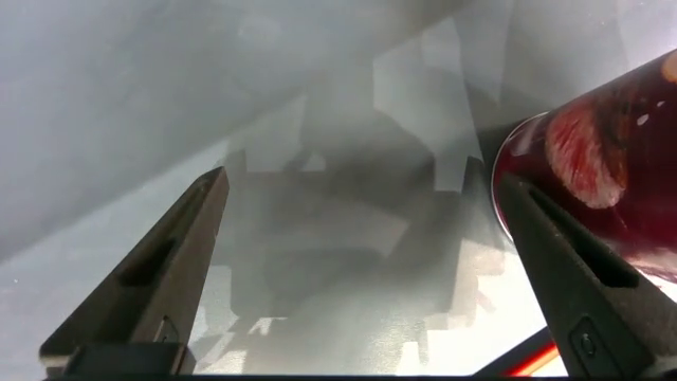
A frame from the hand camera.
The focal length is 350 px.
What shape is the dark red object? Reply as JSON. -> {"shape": "cylinder"}
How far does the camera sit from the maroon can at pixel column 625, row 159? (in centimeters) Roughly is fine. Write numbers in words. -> eight centimetres
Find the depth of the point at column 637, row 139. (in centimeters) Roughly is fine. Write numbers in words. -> eight centimetres
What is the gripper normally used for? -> It is used for grasping and holding objects.
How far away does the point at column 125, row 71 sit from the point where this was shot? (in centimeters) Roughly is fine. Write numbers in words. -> fifteen centimetres
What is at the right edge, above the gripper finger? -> It is a shiny dark red can-like container with a printed picture on it.
